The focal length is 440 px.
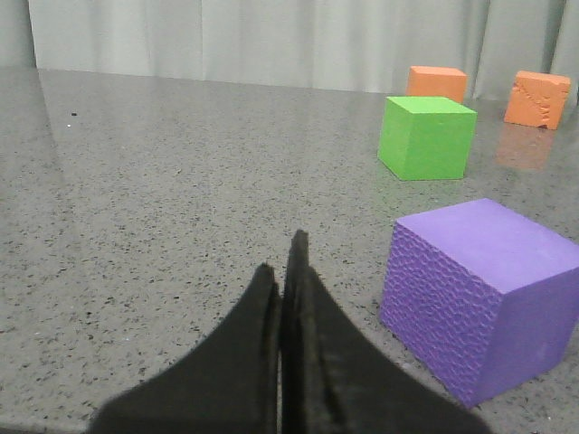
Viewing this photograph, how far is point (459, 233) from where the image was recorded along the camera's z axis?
193 millimetres

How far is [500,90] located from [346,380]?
0.75 m

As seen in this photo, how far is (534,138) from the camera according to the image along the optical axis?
0.53m

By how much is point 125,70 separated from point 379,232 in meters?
0.60

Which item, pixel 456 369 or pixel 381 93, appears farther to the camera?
pixel 381 93

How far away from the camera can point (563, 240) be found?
7.52 inches

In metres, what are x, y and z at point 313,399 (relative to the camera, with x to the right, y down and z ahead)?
(0.004, 0.031, 0.069)

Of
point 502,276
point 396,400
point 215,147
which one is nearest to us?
point 396,400

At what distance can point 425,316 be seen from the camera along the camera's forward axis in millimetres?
194

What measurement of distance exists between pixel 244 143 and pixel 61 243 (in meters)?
0.23

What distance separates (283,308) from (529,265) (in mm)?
108

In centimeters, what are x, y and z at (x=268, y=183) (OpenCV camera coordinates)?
(-1.9, -1.2, 37.7)

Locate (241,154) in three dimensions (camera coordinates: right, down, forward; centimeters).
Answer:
(-4.9, -4.2, 43.7)

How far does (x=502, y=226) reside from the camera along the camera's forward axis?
20.0 centimetres

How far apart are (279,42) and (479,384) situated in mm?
629

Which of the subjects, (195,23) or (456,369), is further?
(195,23)

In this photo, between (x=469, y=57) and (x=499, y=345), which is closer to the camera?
(x=499, y=345)

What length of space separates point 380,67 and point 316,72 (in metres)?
0.10

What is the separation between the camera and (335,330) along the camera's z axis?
0.09 m

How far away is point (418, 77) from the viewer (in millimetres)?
560

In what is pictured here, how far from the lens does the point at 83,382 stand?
185 mm

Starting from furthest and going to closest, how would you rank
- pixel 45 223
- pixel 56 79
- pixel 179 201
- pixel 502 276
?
pixel 56 79 → pixel 179 201 → pixel 45 223 → pixel 502 276

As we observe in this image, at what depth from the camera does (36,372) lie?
0.616 feet
